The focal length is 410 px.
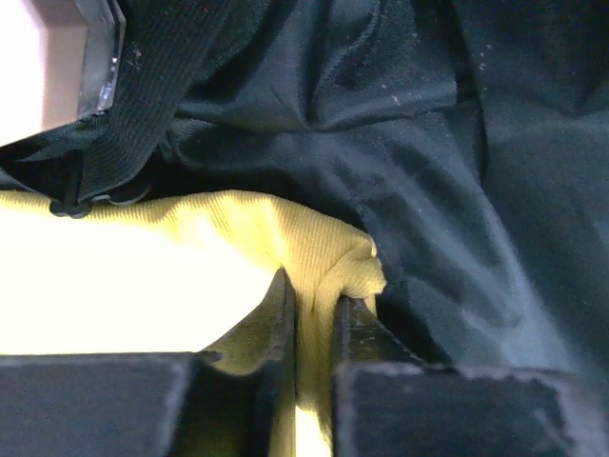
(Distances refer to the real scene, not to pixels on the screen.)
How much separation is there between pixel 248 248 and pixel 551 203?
9.8 centimetres

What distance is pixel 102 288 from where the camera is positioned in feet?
0.58

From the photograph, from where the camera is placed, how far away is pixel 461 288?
6.17 inches

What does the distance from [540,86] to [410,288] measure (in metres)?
0.09

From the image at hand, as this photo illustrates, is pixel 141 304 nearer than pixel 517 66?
No

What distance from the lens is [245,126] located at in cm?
13.3

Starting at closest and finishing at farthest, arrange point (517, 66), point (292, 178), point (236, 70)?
point (517, 66) < point (236, 70) < point (292, 178)

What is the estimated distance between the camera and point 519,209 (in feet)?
0.40

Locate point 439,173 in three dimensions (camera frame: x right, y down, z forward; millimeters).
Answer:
(47, -19, 139)

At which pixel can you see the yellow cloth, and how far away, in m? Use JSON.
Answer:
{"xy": [128, 276], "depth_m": 0.169}

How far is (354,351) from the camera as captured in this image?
0.08 m

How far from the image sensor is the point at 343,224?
131 mm

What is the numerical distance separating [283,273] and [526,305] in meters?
0.10

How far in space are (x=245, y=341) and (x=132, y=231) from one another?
9.0cm

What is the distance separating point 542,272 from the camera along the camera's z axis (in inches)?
5.16

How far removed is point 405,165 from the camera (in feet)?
0.45

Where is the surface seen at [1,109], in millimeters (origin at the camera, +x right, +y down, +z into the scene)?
(-74, -29, 107)

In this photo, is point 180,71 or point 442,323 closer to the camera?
point 180,71
